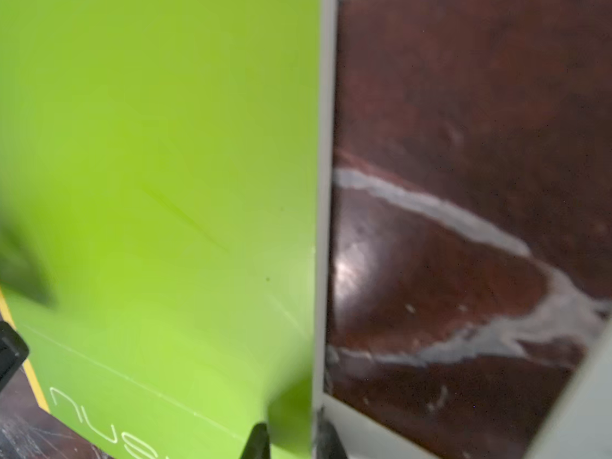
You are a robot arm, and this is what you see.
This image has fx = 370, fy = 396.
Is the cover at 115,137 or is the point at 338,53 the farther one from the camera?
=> The cover at 115,137
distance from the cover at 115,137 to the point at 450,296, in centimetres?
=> 8.1cm
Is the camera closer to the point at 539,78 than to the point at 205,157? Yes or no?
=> Yes
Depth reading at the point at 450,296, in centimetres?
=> 6.9cm
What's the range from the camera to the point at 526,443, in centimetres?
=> 7.3cm
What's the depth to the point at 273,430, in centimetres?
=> 10.6cm
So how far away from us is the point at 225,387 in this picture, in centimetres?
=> 10.8cm
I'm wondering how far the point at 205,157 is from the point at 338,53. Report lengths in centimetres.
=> 3.4cm
